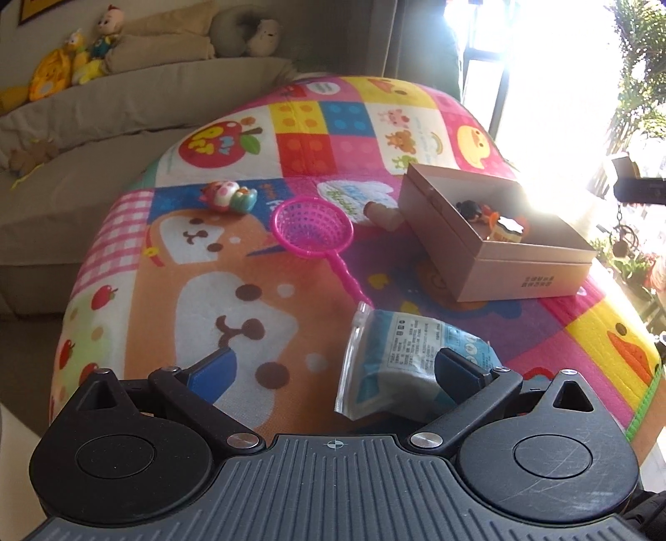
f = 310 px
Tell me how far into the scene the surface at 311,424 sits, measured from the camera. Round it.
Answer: It's about 7 in away.
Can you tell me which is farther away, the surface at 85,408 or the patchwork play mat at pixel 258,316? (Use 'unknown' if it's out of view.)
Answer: The patchwork play mat at pixel 258,316, by depth.
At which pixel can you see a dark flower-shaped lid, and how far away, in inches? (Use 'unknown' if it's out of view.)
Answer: unknown
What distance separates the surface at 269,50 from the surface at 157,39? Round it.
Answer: Best guess: 19 in.
